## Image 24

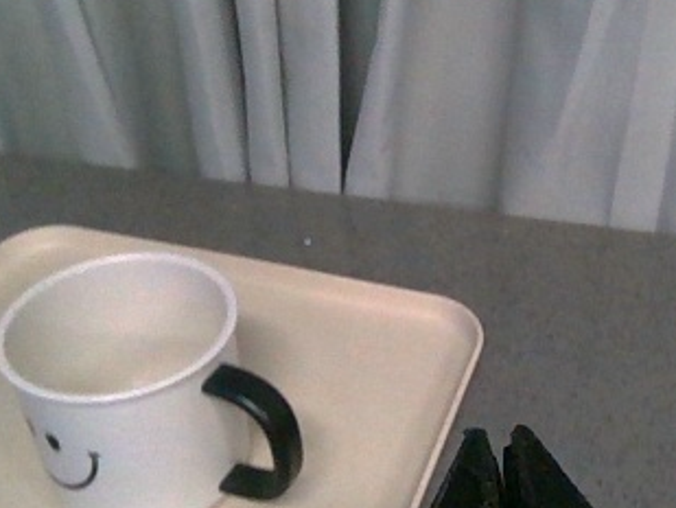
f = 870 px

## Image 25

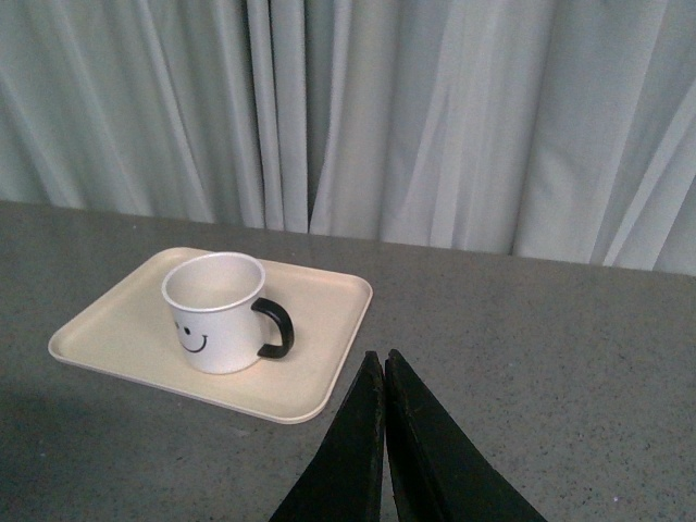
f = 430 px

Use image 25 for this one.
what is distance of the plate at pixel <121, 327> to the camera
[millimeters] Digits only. 479
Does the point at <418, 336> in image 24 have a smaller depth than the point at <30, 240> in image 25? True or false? true
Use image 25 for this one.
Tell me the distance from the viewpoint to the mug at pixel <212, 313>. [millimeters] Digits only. 364
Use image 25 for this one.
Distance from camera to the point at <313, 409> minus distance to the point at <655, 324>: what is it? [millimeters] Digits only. -95
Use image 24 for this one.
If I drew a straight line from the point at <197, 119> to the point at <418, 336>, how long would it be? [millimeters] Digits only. 236
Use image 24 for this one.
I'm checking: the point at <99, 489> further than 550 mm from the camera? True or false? false
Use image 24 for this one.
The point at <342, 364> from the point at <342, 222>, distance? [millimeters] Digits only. 146
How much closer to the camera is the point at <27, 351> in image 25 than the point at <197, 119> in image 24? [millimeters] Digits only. 166
